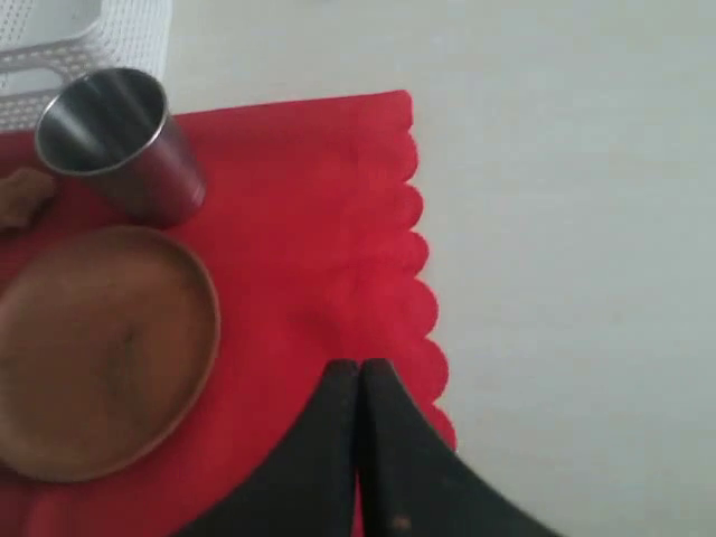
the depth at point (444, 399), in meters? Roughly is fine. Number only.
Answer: 0.29
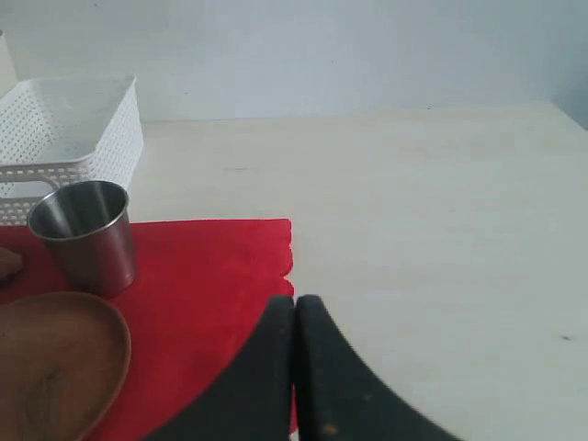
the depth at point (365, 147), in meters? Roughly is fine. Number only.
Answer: 0.59
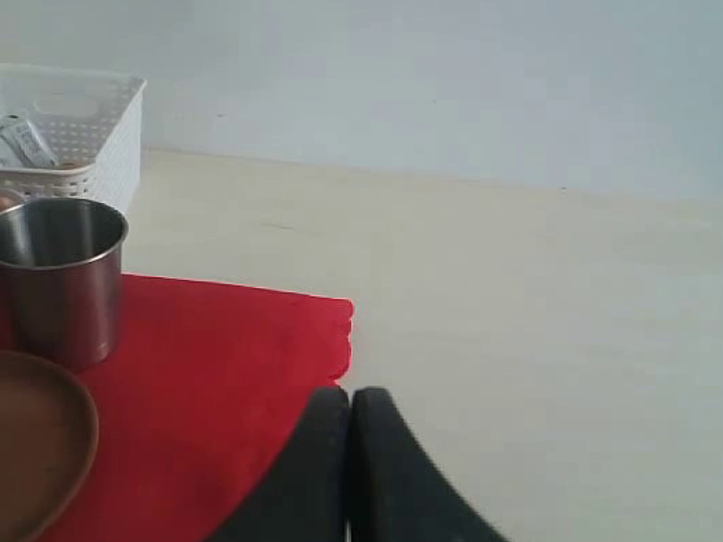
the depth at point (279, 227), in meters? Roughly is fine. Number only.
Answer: 0.58
